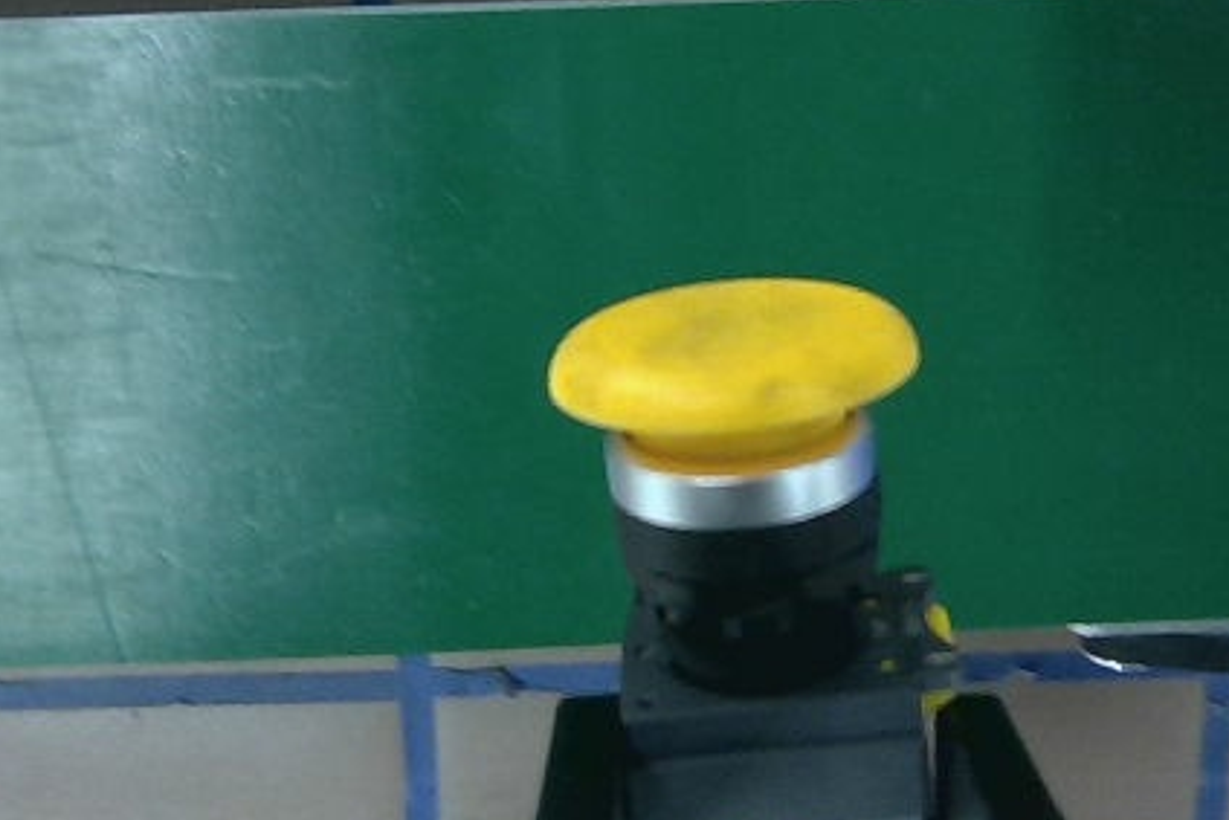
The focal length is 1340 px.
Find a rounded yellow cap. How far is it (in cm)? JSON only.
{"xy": [720, 375], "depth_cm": 14.4}
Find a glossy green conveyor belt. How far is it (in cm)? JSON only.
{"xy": [155, 325], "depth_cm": 29.8}
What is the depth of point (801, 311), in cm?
15.7
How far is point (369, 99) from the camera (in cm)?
28.8
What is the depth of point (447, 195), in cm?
29.3
